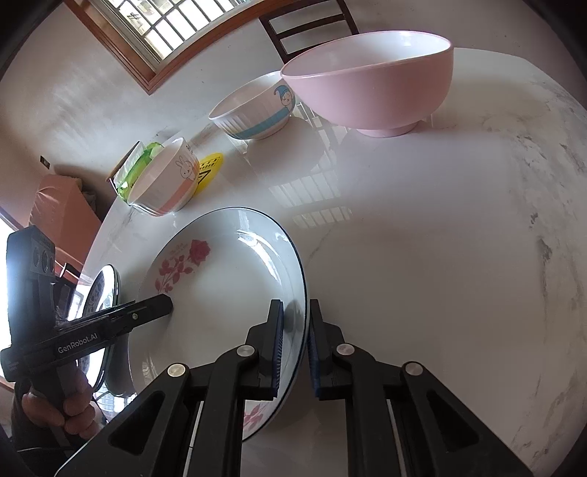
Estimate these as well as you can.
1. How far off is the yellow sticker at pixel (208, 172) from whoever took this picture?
approx. 29.2 cm
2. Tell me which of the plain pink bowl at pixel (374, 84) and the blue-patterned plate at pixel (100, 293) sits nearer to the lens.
the plain pink bowl
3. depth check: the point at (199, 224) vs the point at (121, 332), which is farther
the point at (199, 224)
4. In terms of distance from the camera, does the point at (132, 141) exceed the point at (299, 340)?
yes
